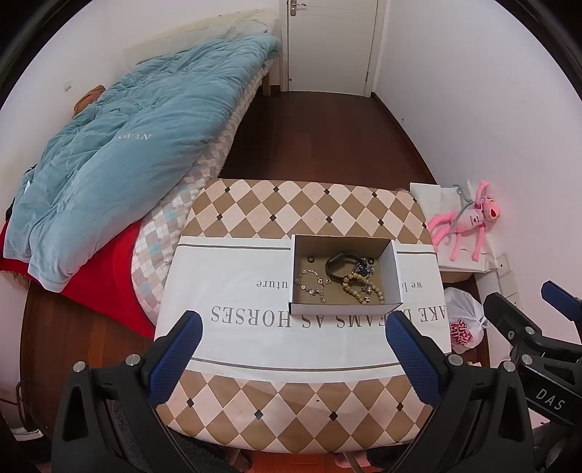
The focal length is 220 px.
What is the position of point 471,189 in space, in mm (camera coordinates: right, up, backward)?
(816, 264, -749)

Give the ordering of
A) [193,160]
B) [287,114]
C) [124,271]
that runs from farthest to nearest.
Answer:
[287,114] → [193,160] → [124,271]

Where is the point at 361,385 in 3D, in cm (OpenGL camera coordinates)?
(11.3, -22.9, -30.8)

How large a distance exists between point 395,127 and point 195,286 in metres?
1.847

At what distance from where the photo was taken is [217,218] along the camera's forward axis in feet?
1.563

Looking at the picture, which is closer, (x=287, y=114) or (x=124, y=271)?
(x=124, y=271)

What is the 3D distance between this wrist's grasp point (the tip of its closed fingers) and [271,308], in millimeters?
261

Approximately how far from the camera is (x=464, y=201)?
775 mm

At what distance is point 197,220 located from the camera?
1.555 feet

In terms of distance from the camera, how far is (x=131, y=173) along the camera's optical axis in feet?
1.186

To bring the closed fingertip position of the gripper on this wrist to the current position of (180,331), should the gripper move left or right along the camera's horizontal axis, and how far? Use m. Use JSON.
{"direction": "left", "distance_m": 0.051}

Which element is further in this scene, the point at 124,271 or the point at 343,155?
the point at 343,155

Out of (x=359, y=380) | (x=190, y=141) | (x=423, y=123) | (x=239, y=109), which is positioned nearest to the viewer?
(x=359, y=380)

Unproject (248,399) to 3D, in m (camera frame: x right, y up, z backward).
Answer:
(-0.071, -0.246, -0.296)

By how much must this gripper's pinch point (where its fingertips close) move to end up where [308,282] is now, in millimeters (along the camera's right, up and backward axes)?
(29, -28, -272)

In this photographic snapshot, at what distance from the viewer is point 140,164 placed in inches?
14.76

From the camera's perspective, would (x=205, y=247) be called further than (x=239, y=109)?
No

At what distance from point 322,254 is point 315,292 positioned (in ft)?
0.243

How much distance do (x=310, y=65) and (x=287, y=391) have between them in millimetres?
2372

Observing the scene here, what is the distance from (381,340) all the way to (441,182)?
3.642ft

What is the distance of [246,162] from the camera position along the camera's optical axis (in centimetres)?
125.0

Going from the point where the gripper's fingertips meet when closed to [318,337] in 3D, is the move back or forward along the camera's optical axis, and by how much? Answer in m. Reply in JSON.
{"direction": "forward", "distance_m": 0.223}

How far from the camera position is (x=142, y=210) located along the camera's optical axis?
0.403 metres

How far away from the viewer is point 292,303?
12.42 inches

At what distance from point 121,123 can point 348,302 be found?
104.9 cm

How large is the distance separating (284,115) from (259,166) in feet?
2.290

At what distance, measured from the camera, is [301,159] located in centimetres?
126.8
